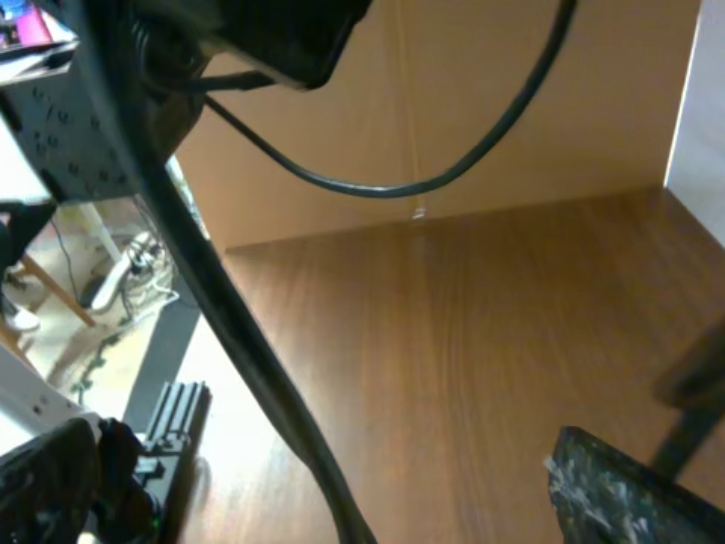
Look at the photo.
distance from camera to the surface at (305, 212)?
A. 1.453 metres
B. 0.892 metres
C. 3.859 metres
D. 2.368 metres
B
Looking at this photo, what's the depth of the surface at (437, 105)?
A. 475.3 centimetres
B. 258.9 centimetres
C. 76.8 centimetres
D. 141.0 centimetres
C
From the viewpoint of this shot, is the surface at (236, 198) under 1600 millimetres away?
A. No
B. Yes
B
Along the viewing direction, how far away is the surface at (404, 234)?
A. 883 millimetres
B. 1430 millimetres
A
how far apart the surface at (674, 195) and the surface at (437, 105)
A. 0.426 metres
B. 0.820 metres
A
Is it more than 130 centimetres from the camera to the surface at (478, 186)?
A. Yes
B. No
B
